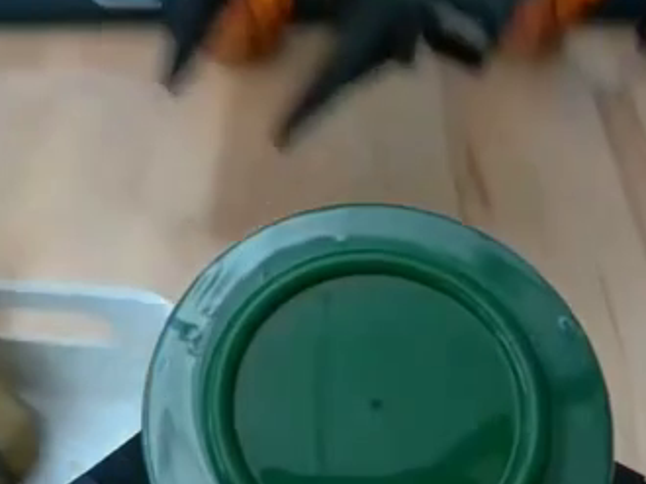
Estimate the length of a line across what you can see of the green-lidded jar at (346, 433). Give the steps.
Real size ≈ 4.8 cm
Opposite edges: (145, 433), (609, 433)
Size in pixels = 609 - 145 = 464 px
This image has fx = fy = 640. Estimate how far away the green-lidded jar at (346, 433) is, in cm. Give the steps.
Depth = focal length · real size / size in pixels = 640 · 4.8 / 464 = 6.6 cm
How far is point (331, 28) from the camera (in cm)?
45.5
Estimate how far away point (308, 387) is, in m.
0.066
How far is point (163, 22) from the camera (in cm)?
46.1
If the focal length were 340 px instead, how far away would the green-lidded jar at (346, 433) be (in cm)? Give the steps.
Depth = focal length · real size / size in pixels = 340 · 4.8 / 464 = 3.5 cm
